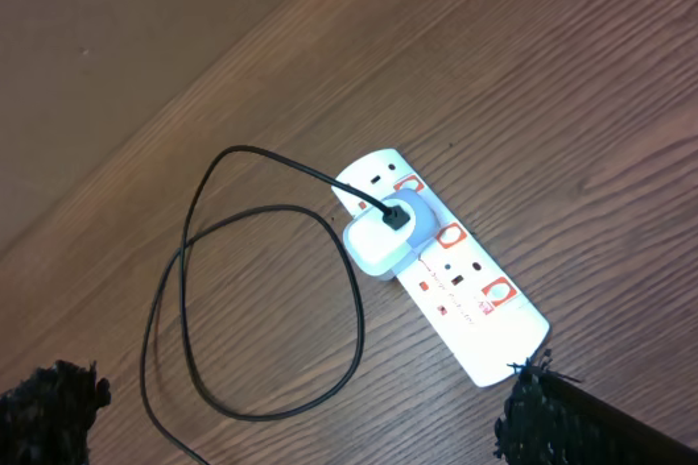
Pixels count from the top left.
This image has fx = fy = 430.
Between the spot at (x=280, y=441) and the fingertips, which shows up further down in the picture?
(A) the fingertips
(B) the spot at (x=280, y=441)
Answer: B
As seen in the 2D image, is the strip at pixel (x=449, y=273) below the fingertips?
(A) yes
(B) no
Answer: B
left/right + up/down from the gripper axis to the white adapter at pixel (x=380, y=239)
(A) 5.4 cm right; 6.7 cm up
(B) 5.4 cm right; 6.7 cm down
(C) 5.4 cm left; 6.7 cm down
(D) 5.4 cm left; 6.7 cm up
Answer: B
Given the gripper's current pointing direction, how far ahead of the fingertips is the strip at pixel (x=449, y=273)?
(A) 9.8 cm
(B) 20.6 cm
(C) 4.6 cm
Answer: B
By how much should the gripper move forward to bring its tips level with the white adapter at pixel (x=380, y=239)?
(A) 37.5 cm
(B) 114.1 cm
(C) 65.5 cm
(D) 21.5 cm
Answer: D
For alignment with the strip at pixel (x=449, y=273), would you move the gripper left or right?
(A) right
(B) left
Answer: A
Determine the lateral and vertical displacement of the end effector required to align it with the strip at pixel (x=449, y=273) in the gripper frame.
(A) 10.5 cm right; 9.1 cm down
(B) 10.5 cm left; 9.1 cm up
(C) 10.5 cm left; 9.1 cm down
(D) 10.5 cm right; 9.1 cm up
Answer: A
